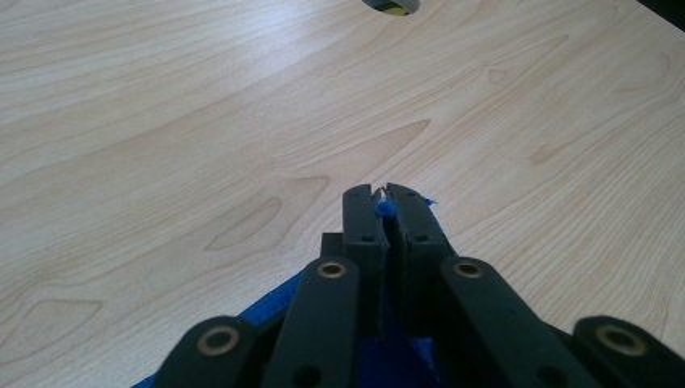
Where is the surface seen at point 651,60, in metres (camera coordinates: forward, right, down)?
(0.285, 0.253, -0.109)

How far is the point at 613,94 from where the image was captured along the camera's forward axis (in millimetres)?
249

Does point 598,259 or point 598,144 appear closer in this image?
point 598,259

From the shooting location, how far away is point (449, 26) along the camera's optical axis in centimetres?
24.9

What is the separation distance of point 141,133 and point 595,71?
304 mm

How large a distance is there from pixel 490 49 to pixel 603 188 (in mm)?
118

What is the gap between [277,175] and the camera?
16.0cm

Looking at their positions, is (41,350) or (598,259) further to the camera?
(598,259)

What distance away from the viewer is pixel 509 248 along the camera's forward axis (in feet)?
0.542

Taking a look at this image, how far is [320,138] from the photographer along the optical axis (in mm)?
175

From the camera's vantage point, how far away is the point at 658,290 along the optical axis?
171mm

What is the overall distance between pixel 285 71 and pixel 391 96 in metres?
0.061

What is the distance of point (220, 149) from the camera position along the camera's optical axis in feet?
0.526

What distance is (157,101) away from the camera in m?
0.167

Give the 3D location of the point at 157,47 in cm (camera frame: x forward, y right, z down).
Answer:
(18.4, -9.8, -7.7)

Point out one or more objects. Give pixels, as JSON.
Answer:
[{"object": "cloth", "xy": [383, 209]}]

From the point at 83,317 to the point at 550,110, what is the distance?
264 millimetres

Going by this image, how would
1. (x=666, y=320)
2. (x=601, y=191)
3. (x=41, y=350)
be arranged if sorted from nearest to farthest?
(x=41, y=350)
(x=666, y=320)
(x=601, y=191)
